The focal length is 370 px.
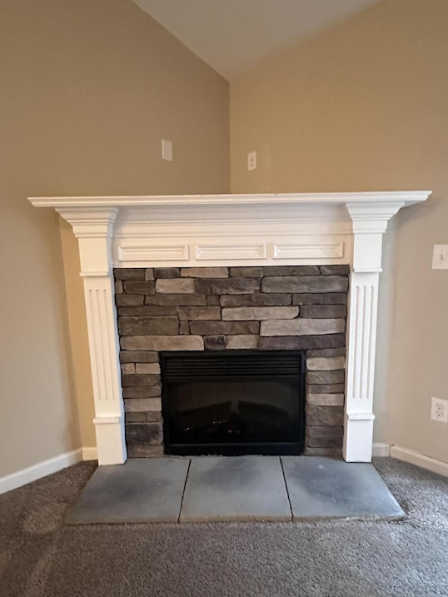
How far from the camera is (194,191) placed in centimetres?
249

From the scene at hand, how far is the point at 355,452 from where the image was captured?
1982 millimetres

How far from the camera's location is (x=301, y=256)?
1.92 m

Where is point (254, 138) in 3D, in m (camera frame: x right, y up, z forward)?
(0.21, 1.06, 2.51)

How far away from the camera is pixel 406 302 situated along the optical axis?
194 cm

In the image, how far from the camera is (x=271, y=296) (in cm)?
197

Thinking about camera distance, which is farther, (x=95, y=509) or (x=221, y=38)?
(x=221, y=38)

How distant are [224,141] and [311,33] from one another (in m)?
0.81

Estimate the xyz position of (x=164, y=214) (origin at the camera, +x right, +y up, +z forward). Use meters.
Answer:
(-0.29, 0.42, 1.87)

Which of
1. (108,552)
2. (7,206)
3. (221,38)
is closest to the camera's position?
(108,552)

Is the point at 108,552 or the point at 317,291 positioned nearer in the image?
the point at 108,552

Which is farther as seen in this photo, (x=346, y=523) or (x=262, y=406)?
(x=262, y=406)

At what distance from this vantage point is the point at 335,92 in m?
2.05

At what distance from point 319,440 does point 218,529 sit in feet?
2.54

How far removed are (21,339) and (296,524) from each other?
62.2 inches

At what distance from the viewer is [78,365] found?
6.83 feet

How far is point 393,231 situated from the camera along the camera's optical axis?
1.93 m

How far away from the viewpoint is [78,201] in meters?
1.72

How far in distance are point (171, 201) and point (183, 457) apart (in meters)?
1.39

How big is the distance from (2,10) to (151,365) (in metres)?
1.77

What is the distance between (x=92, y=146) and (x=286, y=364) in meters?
1.57

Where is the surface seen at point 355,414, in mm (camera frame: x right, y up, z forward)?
(714, -626, 1962)

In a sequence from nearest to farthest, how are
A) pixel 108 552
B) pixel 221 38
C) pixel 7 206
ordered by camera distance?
pixel 108 552, pixel 7 206, pixel 221 38
